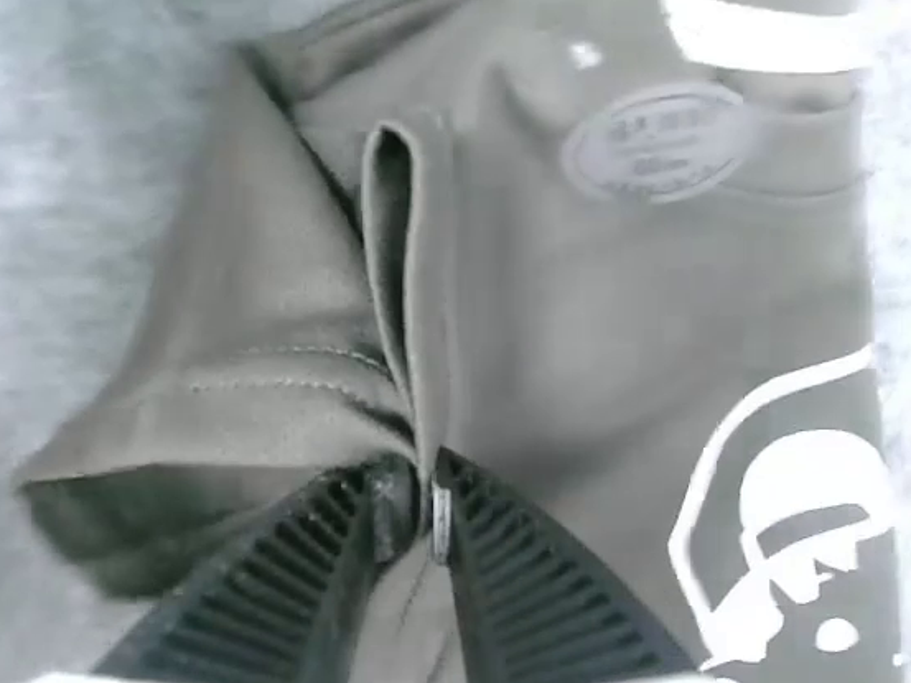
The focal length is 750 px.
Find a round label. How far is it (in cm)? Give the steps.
Pixel: (651, 140)
Edge pixels: (567, 177), (753, 115)
Size in the image = √((753 - 567)² + (177 - 115)²) = 196 px
True size ≈ 4.3 cm
Distance = focal length · true size / size in the image = 750 · 4.3 / 196 = 16.5 cm
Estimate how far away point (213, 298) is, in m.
0.155
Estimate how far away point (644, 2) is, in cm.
15.5
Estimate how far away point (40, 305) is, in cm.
17.2
